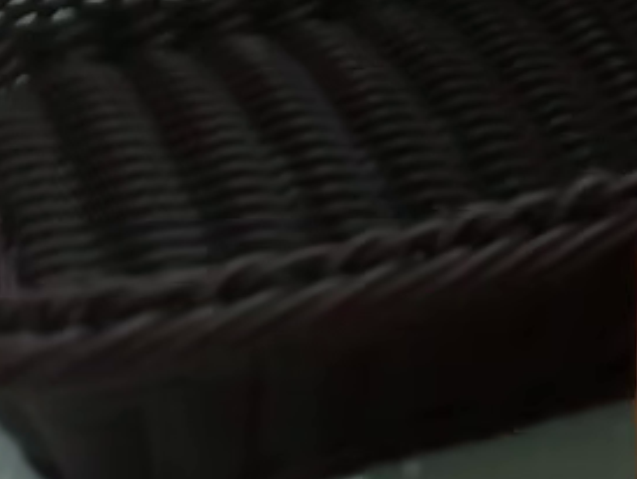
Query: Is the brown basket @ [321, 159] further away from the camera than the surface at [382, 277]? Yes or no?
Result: Yes
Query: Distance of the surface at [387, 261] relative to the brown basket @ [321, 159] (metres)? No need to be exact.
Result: 0.14 metres
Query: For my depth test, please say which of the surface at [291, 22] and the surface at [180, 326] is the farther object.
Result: The surface at [291, 22]
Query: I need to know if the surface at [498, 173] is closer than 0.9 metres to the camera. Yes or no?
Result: Yes
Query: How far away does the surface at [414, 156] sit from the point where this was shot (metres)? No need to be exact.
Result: 0.42 metres
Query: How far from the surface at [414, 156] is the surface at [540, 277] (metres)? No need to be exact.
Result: 0.14 metres
